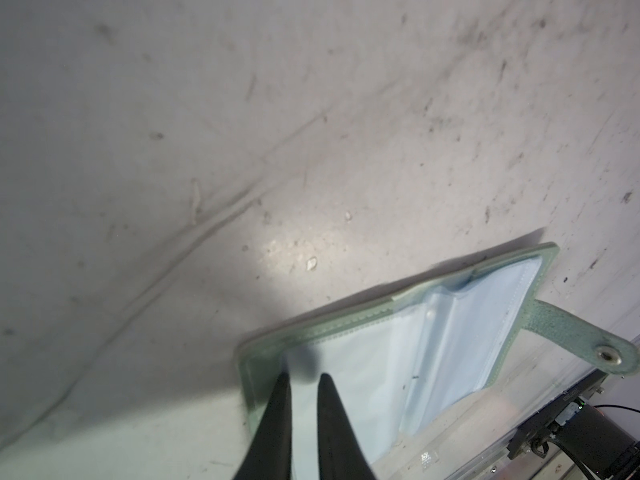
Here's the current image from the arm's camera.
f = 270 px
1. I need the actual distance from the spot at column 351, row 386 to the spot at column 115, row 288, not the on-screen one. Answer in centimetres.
9.6 centimetres
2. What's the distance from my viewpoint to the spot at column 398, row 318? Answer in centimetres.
10.8 centimetres
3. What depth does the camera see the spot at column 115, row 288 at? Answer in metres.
0.059 metres
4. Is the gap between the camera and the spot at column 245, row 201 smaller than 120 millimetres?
Yes
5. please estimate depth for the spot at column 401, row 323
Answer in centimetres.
11.0 centimetres
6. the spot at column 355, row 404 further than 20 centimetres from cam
No
